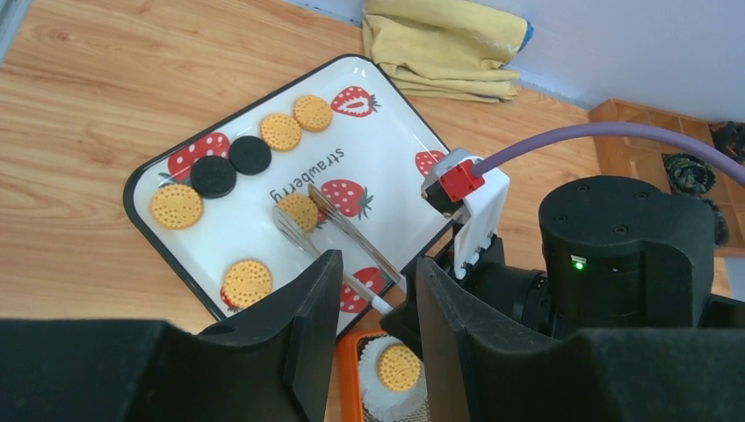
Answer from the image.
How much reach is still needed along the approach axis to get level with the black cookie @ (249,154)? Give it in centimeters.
24.2 cm
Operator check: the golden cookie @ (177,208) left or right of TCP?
left
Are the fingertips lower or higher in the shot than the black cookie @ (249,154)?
lower
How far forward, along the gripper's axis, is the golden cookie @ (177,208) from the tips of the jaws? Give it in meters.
0.164 m
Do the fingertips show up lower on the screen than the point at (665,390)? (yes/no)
no
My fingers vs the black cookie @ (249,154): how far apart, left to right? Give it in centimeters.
left 15.0 cm
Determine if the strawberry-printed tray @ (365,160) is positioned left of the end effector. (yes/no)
yes
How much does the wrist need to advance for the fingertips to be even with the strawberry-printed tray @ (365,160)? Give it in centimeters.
28.5 cm
